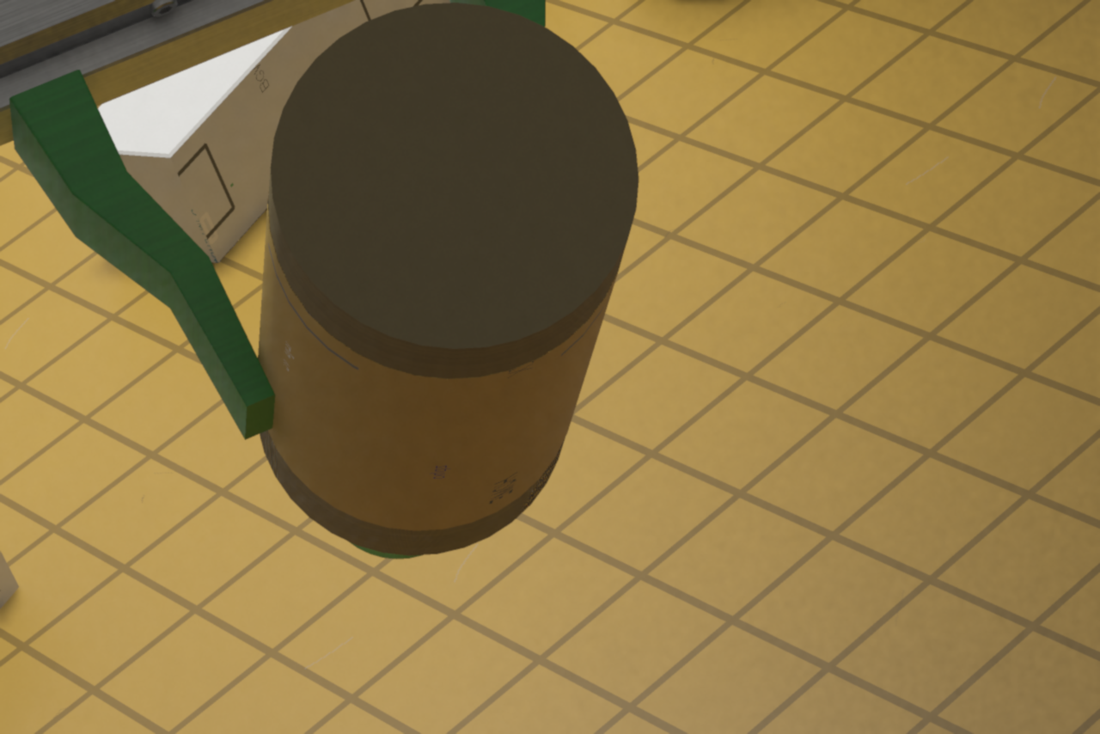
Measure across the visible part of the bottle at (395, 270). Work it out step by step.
Actual span ≈ 5.6 cm
Edge pixels: (265, 232), (599, 330)
Apparent span = sqrt((599 - 265)^2 + (330 - 232)^2) = 348 px
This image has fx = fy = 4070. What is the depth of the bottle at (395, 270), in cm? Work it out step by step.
Distance from the camera = focal length * actual span / apparent span = 4070 * 5.6 / 348 = 65.5 cm
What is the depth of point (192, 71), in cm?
120.5
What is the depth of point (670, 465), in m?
1.04
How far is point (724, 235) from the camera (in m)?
1.12
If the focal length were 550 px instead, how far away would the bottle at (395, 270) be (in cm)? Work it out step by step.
Distance from the camera = focal length * actual span / apparent span = 550 * 5.6 / 348 = 8.9 cm
